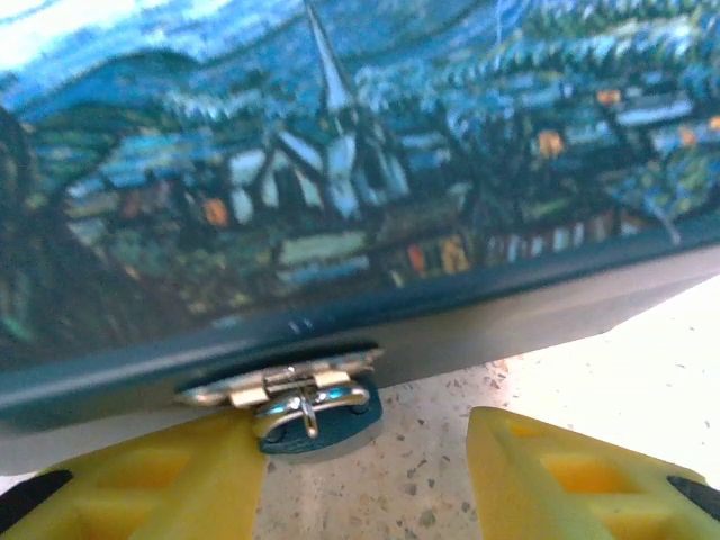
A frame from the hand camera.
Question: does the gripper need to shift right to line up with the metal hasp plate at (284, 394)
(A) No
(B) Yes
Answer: (A) No

